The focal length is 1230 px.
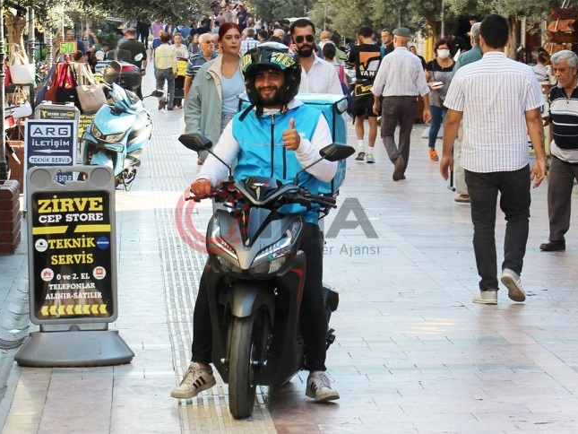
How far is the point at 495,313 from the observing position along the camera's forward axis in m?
8.18

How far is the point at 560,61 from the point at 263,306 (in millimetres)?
5469

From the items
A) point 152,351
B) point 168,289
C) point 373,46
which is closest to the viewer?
point 152,351

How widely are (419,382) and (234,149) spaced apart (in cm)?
158

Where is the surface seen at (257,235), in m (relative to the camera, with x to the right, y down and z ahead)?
(-0.14, 0.08, 5.60)

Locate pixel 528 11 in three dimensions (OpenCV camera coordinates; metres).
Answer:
(3.55, -3.05, 18.30)

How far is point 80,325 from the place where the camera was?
23.3ft

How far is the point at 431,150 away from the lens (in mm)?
17629

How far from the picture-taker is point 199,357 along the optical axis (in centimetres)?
604

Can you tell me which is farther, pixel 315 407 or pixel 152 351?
pixel 152 351

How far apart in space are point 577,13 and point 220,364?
12.8m

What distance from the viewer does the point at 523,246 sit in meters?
8.59

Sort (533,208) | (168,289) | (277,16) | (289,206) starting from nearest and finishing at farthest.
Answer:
1. (289,206)
2. (168,289)
3. (533,208)
4. (277,16)

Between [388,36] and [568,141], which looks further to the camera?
[388,36]

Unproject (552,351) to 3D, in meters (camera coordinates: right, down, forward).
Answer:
(1.52, 0.78, 7.13)

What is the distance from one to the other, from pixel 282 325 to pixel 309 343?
0.33 metres

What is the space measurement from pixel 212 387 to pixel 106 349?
801 millimetres

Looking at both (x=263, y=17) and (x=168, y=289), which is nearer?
(x=168, y=289)

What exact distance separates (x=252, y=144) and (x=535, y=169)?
3123mm

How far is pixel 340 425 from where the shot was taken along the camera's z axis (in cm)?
570

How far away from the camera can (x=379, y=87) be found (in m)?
15.8

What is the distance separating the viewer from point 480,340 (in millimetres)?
7413

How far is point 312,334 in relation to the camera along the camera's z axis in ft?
19.7
